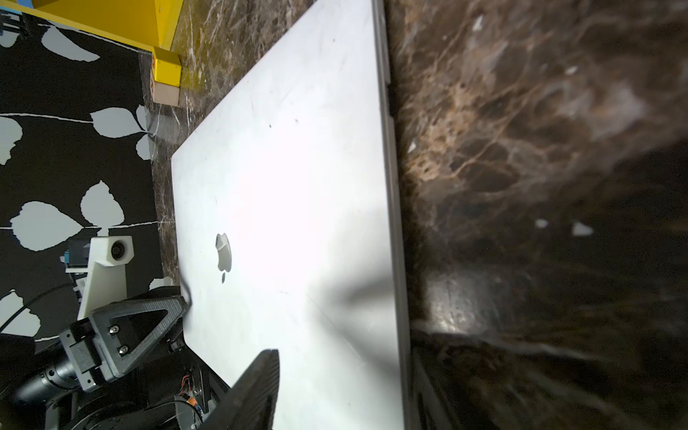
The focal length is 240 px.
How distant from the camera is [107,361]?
22.9cm

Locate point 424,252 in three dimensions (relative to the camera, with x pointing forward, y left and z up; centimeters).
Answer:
(9.2, -3.2, -1.1)

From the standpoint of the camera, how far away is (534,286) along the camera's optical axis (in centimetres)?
6.8

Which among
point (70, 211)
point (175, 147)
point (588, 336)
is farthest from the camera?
point (70, 211)

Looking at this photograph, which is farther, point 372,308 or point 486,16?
point 372,308

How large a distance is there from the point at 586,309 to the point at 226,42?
27.8 centimetres

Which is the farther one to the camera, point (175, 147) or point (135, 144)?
point (135, 144)

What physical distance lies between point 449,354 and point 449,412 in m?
0.028

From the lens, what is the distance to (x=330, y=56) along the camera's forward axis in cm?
10.4

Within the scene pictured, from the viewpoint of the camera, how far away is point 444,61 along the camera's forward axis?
81mm

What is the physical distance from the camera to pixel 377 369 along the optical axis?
9.6 centimetres

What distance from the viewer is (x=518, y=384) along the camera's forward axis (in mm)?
73

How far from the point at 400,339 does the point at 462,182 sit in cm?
5.7

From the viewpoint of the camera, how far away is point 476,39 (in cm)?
7.4

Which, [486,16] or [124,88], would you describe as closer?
[486,16]

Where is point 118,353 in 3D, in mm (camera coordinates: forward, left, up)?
(232, 214, -118)

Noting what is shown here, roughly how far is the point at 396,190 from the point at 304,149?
5.0 cm

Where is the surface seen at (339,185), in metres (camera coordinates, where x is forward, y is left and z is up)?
(0.103, 0.000, 0.014)

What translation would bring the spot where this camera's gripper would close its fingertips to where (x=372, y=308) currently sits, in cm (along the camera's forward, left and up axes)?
(0.1, -1.2, 1.8)

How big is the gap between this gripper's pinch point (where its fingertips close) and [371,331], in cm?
1.5

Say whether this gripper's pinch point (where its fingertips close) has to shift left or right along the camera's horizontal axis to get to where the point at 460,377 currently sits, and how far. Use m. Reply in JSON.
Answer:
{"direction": "right", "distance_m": 0.042}

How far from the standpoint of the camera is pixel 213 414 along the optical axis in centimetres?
6.3

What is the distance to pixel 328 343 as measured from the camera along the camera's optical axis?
0.115 m

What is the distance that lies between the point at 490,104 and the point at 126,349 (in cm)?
33.8

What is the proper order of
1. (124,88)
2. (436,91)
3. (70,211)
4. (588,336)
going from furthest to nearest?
(124,88) > (70,211) > (436,91) > (588,336)

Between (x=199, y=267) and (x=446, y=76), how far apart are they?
10.65 inches

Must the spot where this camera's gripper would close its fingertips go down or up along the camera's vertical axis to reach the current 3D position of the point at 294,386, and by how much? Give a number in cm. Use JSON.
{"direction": "down", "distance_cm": 3.8}
